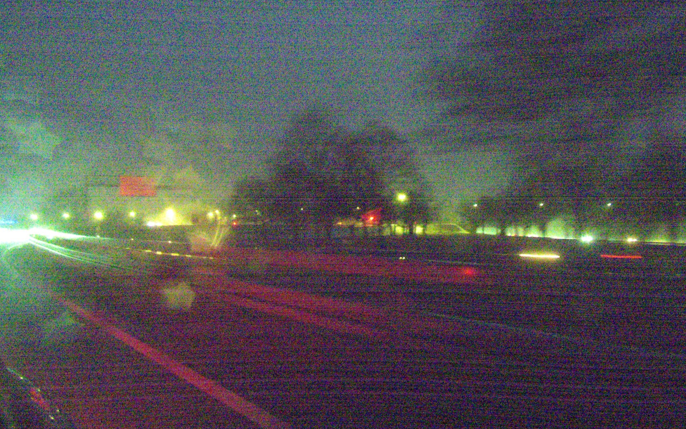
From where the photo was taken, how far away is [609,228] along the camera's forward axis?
706cm

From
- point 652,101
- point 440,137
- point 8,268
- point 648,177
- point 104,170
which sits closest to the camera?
point 652,101

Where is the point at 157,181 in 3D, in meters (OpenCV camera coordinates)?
(-24.28, -4.24, 47.68)

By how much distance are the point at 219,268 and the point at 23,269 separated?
20.8ft

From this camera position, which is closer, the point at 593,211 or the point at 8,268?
the point at 593,211

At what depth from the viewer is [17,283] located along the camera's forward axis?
944cm

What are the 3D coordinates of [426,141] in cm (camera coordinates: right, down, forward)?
(204, -173, 906)

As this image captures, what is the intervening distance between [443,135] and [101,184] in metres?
46.7

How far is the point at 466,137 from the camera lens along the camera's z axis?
921 cm

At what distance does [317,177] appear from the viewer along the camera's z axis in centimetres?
3756

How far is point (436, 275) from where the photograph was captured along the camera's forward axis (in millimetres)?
12559

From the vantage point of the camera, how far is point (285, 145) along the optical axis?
1411 inches

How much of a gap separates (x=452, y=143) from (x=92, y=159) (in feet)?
154

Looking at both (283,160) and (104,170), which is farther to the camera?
(104,170)

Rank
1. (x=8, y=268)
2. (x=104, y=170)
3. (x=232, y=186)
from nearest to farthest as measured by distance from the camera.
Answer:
1. (x=8, y=268)
2. (x=104, y=170)
3. (x=232, y=186)

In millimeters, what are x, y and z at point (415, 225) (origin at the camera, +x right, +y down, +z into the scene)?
(11828, 1777, 60887)

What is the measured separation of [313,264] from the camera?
1575 cm

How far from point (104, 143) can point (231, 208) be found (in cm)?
1824

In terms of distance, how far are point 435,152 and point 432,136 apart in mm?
787

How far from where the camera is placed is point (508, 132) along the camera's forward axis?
27.9 ft

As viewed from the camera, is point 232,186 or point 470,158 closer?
point 470,158

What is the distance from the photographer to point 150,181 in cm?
4543

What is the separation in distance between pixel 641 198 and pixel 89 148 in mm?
56678
